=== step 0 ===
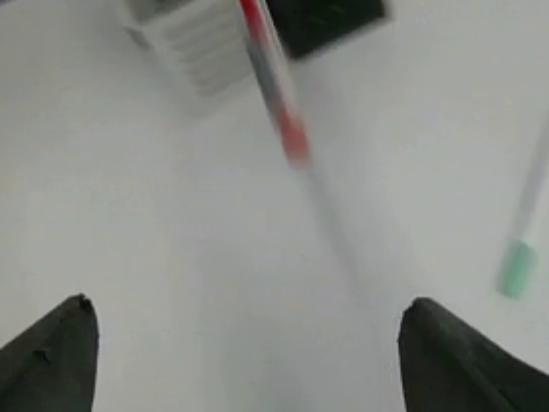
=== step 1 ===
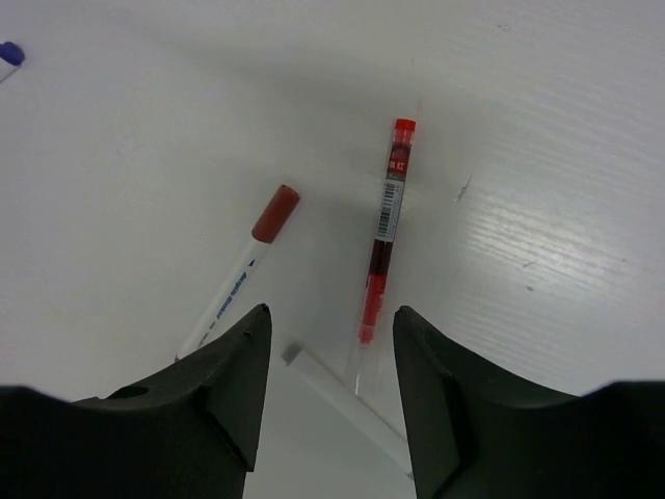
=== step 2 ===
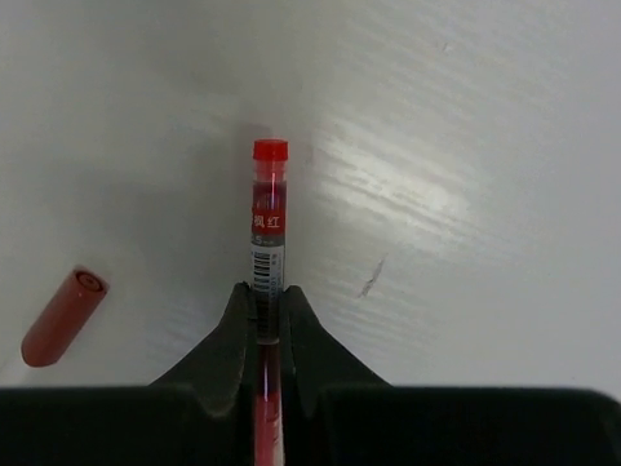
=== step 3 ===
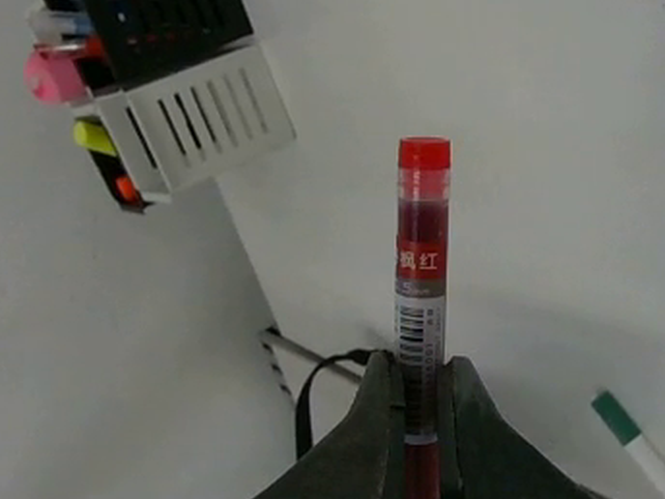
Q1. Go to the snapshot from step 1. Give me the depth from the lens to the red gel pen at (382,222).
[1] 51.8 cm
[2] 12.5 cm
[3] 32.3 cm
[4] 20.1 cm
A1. 4

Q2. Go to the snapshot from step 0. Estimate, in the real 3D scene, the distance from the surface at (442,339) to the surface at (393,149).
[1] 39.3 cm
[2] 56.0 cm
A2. 1

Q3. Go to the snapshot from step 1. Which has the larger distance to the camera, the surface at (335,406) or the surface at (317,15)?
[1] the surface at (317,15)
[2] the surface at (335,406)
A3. 2

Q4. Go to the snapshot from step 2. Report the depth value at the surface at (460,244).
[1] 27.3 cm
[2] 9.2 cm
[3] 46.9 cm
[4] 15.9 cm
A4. 4

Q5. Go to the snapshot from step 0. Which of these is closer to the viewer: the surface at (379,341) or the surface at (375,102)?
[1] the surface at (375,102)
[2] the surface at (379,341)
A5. 2

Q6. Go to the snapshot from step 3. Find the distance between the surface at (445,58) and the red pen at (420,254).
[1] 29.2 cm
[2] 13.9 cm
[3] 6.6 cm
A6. 1

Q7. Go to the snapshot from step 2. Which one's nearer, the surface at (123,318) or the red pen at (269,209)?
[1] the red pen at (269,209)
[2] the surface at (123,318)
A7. 1

